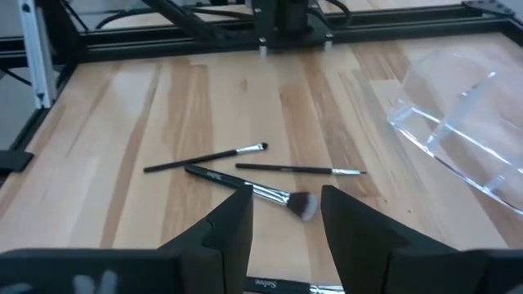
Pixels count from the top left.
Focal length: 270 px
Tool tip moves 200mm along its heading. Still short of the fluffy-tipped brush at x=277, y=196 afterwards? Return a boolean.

false

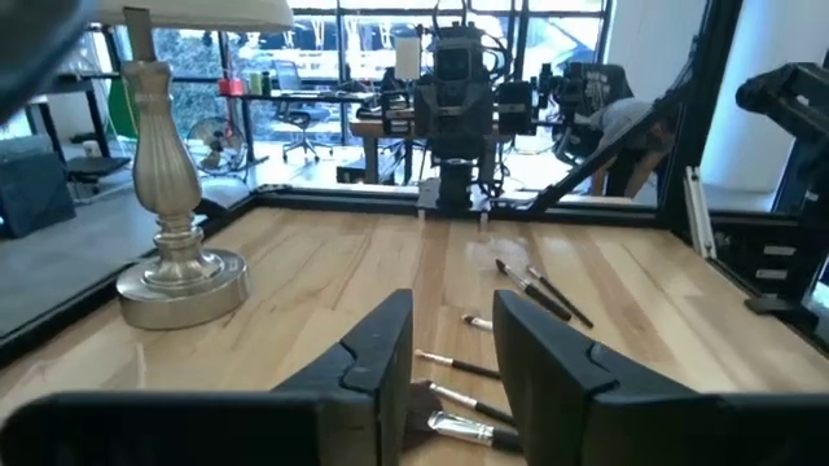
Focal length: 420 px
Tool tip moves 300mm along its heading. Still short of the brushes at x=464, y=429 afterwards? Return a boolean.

false

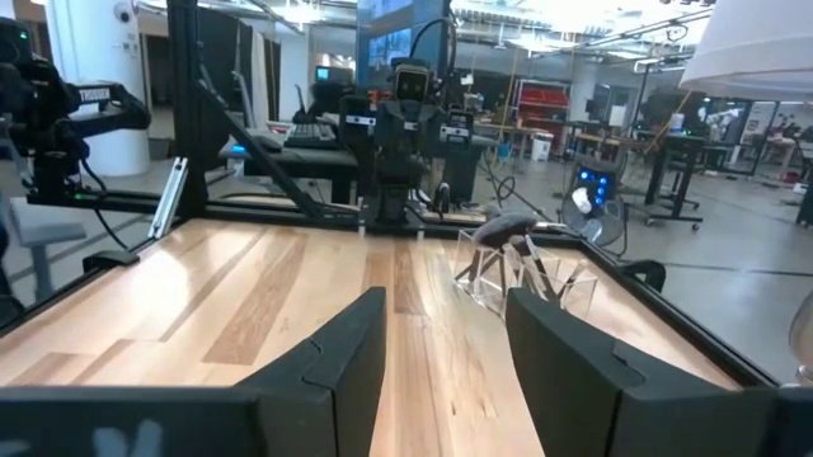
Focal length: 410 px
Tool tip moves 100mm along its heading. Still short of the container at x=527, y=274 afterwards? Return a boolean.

true

